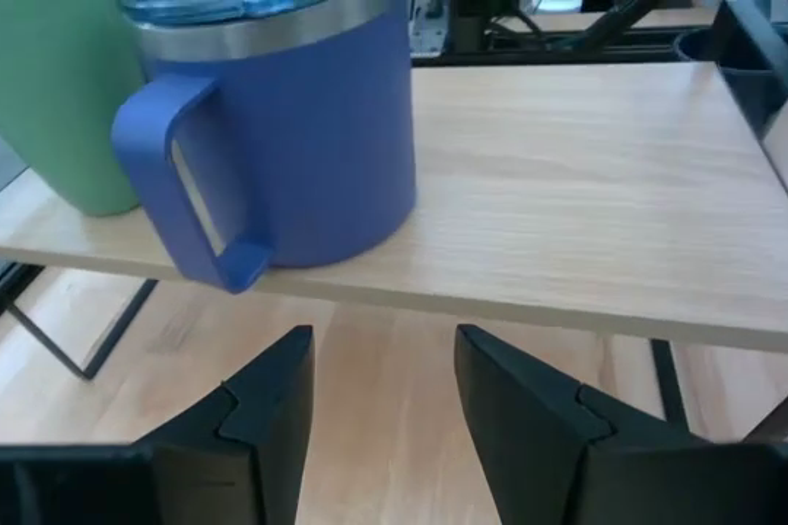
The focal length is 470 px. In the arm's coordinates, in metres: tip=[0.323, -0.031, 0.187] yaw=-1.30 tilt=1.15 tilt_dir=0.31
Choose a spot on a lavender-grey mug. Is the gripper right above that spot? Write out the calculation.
Lavender-grey mug: pixel (296, 131)
Going straight down, the gripper lands at: (394, 448)
Gap right in the image ≈ -0.024 m
Gap up in the image ≈ 0.077 m
Image right, in the arm's axes = (cos(yaw), sin(yaw)) = (cos(-1.30), sin(-1.30)) = (0.267, -0.964)
Image up, in the arm's axes = (-sin(yaw), cos(yaw)) = (0.964, 0.267)
Move = gap right * image right + gap up * image up = -0.024 * (0.267, -0.964) + 0.077 * (0.964, 0.267) = (0.068, 0.044) m
Goal = tip + move = (0.323, -0.031) + (0.068, 0.044) = (0.391, 0.013) m
Length of the move = sqrt(0.068^2 + 0.044^2) = 0.081 m
Lined up (within 0.02 m)? 0.081 >= 0.02, so no
